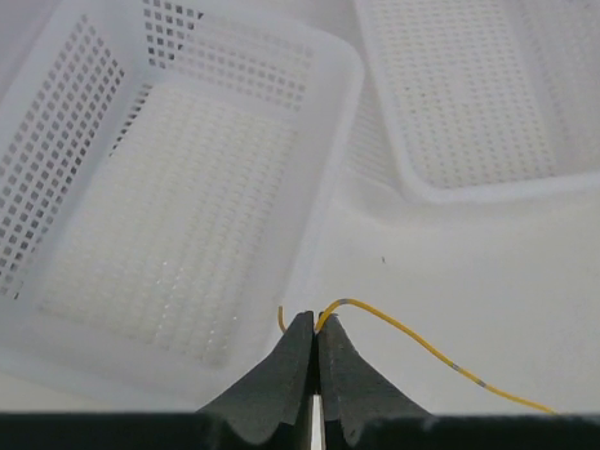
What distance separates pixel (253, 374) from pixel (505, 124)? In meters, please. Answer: 0.555 meters
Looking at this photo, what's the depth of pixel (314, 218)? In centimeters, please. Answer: 40.5 centimeters
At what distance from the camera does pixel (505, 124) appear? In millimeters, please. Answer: 574 millimeters
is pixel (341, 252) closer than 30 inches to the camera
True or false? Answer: True
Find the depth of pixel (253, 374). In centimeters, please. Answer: 9.5 centimeters
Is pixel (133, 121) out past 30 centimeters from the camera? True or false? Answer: True
